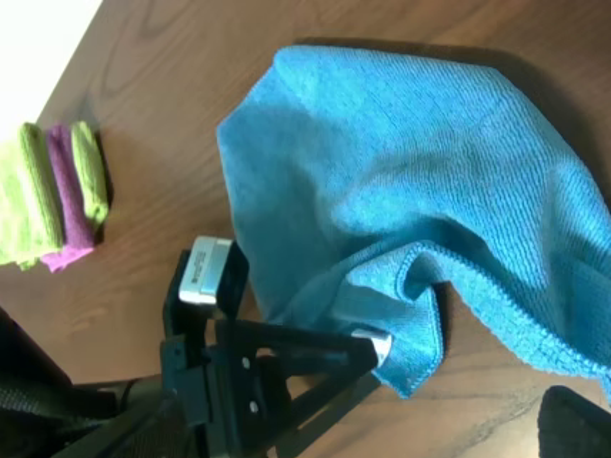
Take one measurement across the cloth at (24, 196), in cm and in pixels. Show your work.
True span ~ 16.8 cm
Opposite edges: (20, 128), (29, 266)
Span in the image = sqrt((29 - 20)**2 + (266 - 128)**2) = 138 px
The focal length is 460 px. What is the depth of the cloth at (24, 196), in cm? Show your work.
Distance = focal length * true span / span in the image = 460 * 16.8 / 138 = 56.0 cm
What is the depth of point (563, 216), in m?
0.194
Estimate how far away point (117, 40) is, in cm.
52.5
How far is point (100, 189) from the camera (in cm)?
53.8
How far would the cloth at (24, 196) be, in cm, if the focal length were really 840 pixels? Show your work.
Distance = focal length * true span / span in the image = 840 * 16.8 / 138 = 102.3 cm
